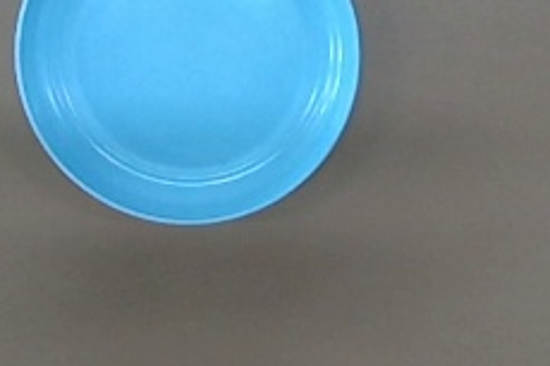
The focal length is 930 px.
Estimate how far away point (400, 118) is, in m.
0.564
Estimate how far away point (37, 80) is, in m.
0.536
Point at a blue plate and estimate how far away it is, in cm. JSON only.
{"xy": [185, 87], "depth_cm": 55.2}
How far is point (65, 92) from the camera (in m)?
0.545
